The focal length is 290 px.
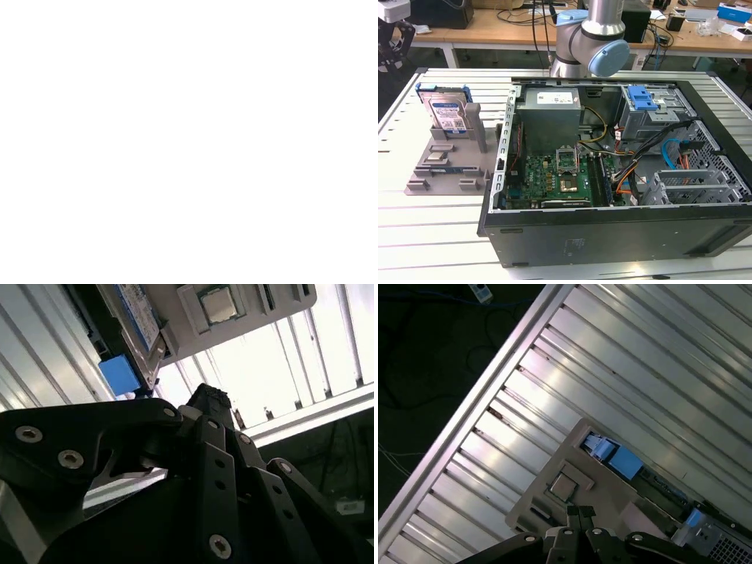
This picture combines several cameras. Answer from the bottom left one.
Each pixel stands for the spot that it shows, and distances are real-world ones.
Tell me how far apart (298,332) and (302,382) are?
0.066 meters

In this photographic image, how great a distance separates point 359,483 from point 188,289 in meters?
1.547

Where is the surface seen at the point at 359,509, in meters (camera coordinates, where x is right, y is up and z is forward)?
(0.939, -0.465, 1.566)

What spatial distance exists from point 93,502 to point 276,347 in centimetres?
36.8

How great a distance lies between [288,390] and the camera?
14.79 inches

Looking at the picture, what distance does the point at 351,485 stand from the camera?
1493mm

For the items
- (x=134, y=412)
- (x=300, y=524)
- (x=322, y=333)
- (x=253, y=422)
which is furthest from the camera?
(x=253, y=422)

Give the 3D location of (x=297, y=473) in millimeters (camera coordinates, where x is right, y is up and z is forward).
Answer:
(45, -20, 119)

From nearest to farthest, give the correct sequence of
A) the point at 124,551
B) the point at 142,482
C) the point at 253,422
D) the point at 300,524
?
the point at 124,551 < the point at 300,524 < the point at 253,422 < the point at 142,482

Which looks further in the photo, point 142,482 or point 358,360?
point 142,482

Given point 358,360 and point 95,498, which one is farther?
point 95,498

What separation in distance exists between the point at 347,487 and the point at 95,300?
5.386 ft

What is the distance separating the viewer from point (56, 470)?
0.223 ft

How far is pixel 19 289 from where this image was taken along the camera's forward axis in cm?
32.6

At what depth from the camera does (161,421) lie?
10.5 centimetres

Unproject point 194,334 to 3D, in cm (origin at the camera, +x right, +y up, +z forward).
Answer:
(0.9, 10.3, 33.4)

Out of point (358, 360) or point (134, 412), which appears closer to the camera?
point (134, 412)

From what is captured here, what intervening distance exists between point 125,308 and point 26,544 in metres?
0.186

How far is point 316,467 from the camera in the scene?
4.733 ft

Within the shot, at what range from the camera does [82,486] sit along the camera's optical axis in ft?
0.231

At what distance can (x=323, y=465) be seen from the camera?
1.437m

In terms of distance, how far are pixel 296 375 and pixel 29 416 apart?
34.4 cm

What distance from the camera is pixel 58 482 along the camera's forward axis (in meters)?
0.067
